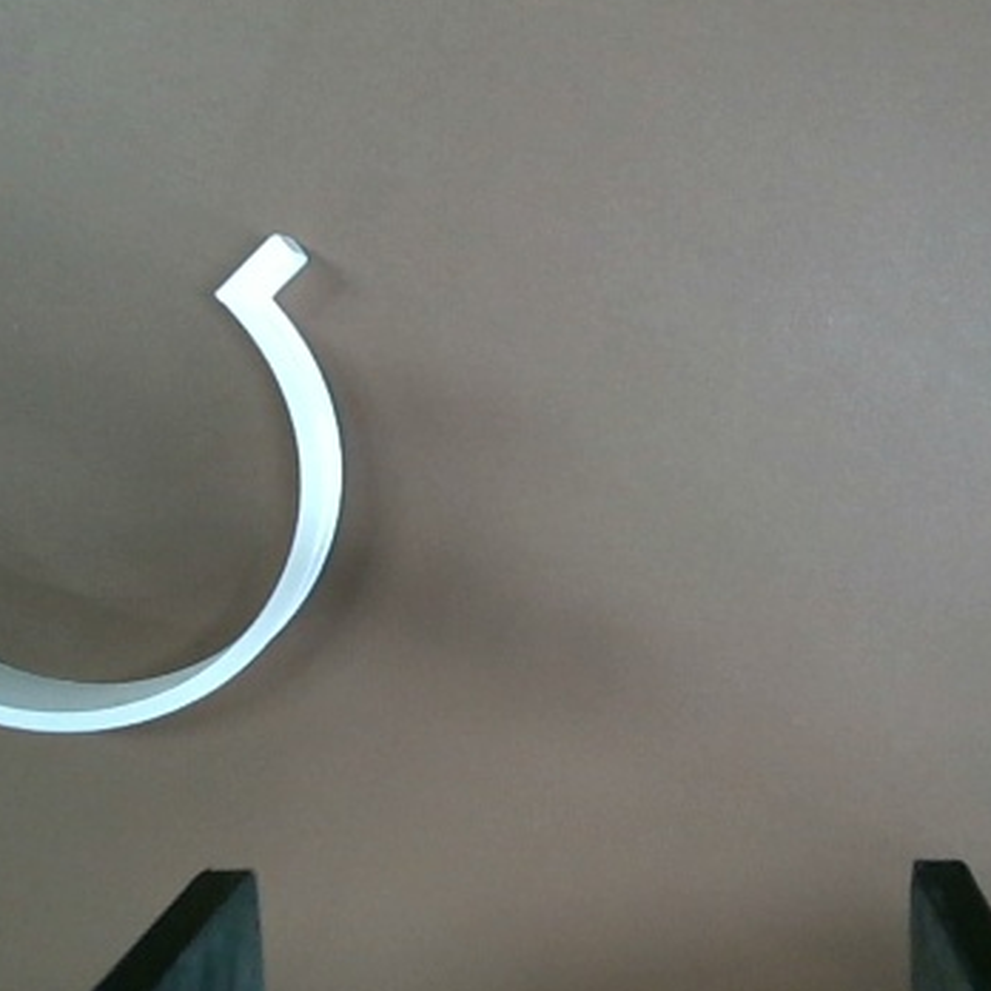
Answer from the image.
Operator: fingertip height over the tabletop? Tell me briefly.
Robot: The drop is 0.203 m.
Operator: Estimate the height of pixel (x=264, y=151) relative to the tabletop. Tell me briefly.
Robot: It's 0.000 m up.
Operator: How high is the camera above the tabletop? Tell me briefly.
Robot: It's 0.358 m up.
